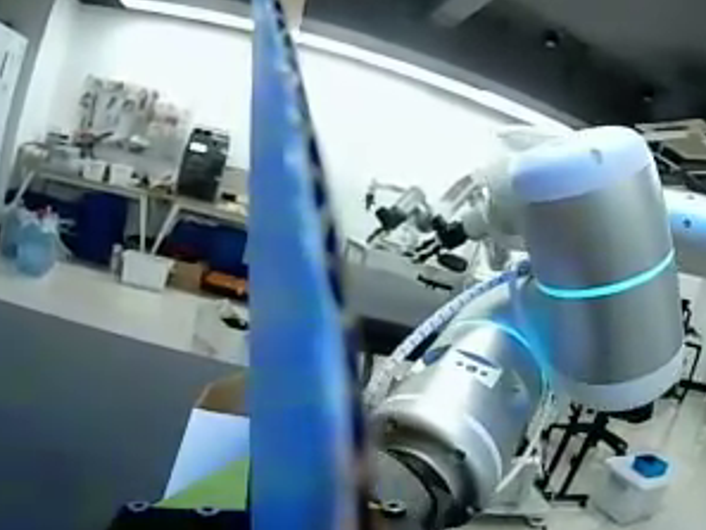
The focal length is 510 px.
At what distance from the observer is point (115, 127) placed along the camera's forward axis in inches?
173.94

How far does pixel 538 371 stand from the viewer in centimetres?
33.9

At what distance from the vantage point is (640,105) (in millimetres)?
4889

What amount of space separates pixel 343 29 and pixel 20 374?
448.1 cm

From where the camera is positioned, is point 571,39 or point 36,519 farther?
point 571,39

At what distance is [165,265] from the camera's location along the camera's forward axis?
3.845 meters

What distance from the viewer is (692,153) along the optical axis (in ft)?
14.103

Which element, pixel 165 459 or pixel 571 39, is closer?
pixel 165 459

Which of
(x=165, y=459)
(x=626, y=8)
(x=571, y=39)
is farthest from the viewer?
(x=571, y=39)

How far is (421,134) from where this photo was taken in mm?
5017

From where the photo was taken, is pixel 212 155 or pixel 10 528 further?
pixel 212 155

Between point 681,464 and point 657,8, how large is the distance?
3542 mm

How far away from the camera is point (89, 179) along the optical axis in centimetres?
394.4

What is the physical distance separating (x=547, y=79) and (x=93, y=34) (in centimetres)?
467.8

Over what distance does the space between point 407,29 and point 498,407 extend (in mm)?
4710

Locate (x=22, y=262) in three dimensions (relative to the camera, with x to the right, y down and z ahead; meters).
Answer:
(-2.440, -0.030, 3.158)

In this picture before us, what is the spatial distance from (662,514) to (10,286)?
4252mm

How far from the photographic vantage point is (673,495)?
7.957 feet

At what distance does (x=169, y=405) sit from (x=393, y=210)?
1817mm

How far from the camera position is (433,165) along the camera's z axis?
5.063 m

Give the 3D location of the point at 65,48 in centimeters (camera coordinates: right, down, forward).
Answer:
(-282.1, -225.4, 414.6)

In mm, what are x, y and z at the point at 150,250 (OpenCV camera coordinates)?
(-1741, -131, 4102)

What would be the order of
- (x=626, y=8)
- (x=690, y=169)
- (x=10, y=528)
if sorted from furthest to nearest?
(x=690, y=169) > (x=626, y=8) > (x=10, y=528)
